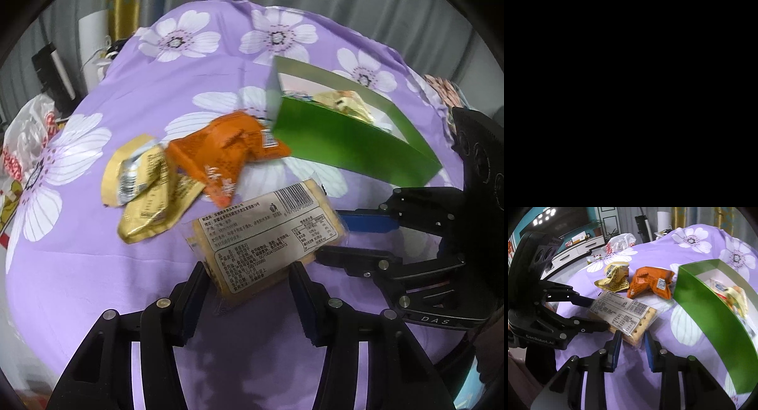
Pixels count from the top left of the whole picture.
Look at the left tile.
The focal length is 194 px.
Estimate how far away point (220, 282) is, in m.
0.102
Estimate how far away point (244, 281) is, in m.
0.104
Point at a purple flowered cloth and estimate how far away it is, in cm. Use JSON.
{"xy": [176, 85], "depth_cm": 25.3}
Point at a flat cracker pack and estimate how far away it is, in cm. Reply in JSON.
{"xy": [268, 230], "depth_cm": 11.9}
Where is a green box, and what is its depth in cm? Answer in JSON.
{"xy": [347, 148], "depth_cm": 18.9}
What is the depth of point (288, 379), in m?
0.094
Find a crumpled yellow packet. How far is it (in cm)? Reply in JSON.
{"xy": [145, 189], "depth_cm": 12.0}
